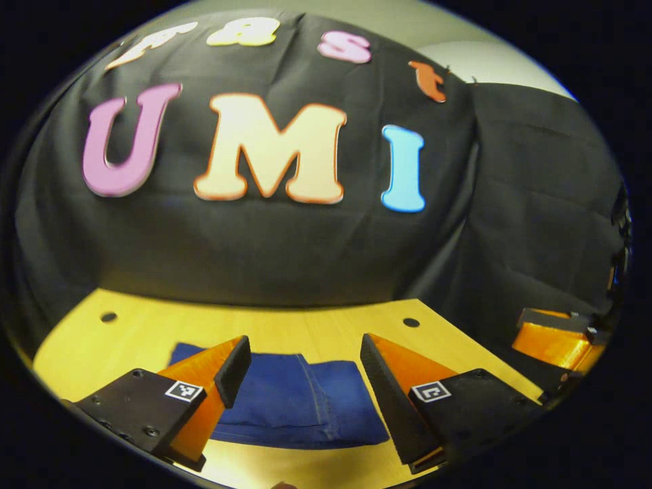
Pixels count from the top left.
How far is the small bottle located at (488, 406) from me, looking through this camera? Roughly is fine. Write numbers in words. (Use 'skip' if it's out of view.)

skip

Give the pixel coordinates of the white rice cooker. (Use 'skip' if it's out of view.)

skip

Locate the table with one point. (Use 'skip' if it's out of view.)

(132, 332)

